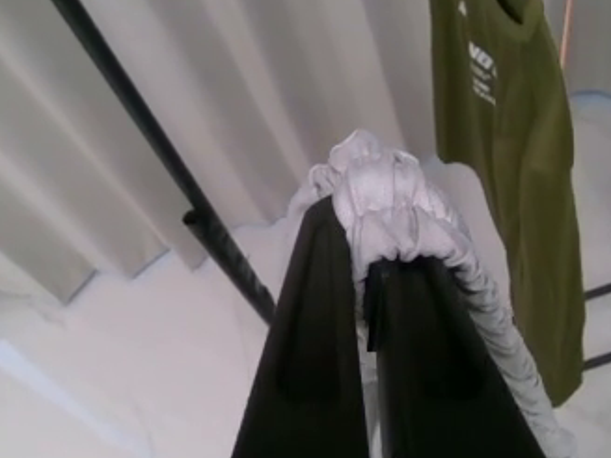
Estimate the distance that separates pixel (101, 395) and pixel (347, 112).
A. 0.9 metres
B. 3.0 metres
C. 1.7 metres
A
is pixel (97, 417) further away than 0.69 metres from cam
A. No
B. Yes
B
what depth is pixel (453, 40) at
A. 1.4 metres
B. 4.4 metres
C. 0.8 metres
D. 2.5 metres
C
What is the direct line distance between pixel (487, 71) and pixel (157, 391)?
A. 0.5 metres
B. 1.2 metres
B
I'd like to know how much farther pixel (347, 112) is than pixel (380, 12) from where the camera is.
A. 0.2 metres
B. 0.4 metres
A
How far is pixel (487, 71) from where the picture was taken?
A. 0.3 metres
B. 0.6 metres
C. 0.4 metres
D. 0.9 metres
B
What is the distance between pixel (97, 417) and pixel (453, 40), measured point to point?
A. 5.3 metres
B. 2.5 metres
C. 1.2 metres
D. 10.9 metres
C
